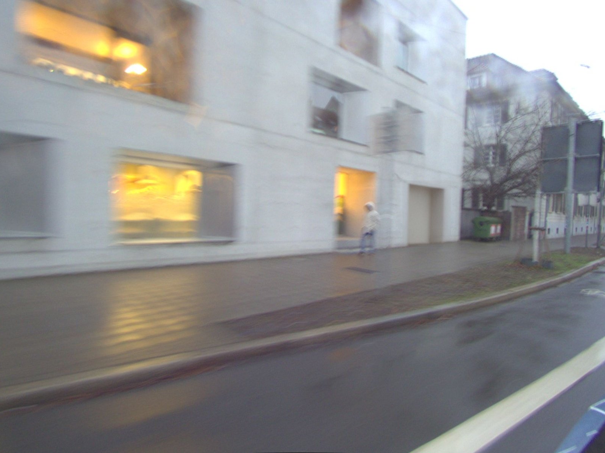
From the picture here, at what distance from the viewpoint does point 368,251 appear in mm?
14378

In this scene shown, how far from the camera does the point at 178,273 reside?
27.2 feet

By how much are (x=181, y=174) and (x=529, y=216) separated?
2194 centimetres

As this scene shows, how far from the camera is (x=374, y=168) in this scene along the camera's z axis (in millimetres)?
15192

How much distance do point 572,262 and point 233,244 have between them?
1122 centimetres

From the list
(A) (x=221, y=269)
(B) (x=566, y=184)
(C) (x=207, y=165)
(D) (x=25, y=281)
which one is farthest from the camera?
(B) (x=566, y=184)

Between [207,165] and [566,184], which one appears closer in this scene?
[207,165]

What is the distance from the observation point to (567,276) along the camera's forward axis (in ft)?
33.5

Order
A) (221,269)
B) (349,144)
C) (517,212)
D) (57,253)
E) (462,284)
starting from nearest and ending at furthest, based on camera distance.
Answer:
(57,253) → (462,284) → (221,269) → (349,144) → (517,212)

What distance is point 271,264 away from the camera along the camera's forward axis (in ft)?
33.5

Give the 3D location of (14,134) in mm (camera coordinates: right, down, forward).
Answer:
(-5479, -1688, 7103)

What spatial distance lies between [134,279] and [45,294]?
7.69 feet

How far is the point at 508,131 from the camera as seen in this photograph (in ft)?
94.9

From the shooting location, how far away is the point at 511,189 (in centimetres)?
2522

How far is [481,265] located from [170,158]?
9.54 meters

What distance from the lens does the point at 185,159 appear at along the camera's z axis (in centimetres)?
959

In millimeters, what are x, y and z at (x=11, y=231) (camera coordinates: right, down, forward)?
(-5731, 86, 7357)

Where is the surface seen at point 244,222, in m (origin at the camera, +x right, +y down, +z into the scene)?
(-1.67, -0.13, 10.87)

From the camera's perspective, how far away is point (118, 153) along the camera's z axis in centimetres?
835

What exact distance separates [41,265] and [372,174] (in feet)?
38.6

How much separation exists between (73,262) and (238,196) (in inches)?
174

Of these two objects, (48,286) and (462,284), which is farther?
(462,284)

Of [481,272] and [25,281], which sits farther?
[481,272]
